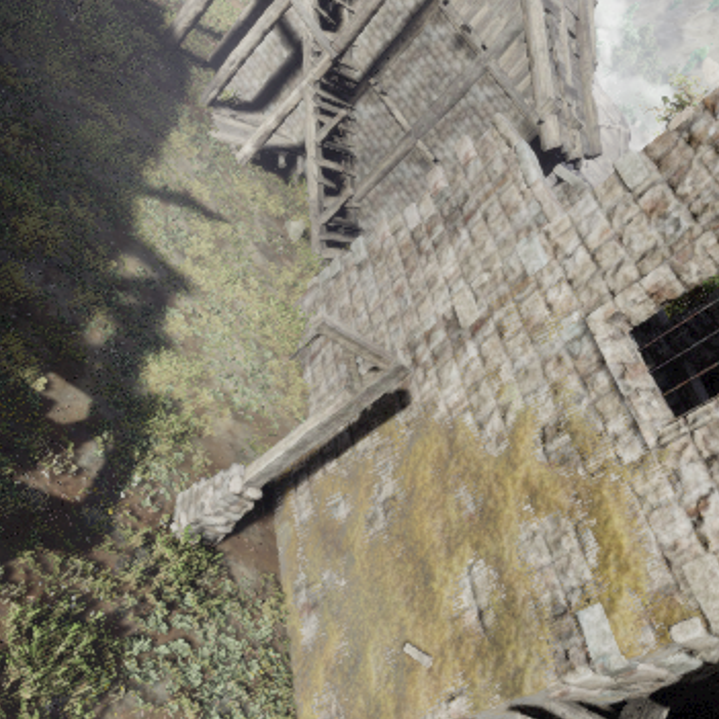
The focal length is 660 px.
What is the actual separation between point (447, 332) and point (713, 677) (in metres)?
6.07

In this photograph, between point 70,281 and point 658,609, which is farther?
point 70,281

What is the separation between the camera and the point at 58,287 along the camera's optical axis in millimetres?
12828

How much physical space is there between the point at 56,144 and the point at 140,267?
11.8 ft

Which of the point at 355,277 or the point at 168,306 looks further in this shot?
the point at 355,277

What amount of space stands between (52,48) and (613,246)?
15.5 metres

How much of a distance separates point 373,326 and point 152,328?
15.6ft

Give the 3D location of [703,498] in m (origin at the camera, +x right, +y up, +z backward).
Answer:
(3.62, -1.49, -6.86)

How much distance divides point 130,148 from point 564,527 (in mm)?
14879

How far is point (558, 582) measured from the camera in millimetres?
7669

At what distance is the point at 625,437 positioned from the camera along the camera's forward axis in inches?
306

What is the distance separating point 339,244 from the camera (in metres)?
22.3

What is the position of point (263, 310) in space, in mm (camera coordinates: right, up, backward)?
(-2505, 1212, -17101)

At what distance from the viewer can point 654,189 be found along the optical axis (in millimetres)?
8872

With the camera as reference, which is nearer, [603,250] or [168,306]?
[603,250]

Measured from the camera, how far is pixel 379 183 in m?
21.5

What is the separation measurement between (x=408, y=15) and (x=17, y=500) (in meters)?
17.8

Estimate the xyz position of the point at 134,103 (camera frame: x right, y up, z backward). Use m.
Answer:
(-6.35, 7.11, -19.01)

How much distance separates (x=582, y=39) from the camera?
22469 mm

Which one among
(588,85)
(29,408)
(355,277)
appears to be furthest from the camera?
(588,85)

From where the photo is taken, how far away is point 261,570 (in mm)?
11441

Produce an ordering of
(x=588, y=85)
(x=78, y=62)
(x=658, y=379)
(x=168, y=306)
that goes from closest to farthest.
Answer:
(x=658, y=379) → (x=168, y=306) → (x=78, y=62) → (x=588, y=85)

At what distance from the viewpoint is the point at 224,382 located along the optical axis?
46.7 feet
